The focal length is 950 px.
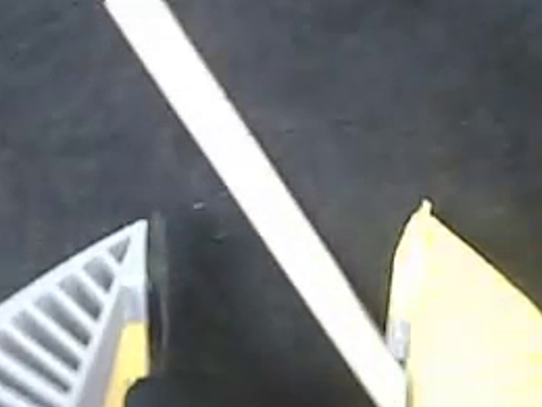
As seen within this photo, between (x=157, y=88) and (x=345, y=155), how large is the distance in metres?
0.03

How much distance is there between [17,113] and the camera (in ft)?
0.41

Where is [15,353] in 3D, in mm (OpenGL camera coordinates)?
(-27, -16, -101)

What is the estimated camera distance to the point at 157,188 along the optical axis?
129 millimetres

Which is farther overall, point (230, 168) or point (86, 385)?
point (230, 168)

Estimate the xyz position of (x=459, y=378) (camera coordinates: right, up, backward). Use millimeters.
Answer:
(19, -18, -101)

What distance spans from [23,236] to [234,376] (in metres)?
0.04

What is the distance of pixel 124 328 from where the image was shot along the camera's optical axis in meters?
0.11

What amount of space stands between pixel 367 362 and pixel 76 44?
2.35 inches

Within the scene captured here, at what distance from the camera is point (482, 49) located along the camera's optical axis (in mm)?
127

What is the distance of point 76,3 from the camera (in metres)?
0.12

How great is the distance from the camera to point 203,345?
0.443 feet

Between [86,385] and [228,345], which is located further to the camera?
[228,345]

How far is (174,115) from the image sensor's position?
0.13 metres

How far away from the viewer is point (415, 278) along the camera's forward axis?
0.12m

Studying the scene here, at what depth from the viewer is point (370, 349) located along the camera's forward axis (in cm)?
13.6

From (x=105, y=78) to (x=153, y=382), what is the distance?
43mm

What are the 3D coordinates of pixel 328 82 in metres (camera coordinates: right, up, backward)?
(0.008, 0.016, -0.127)
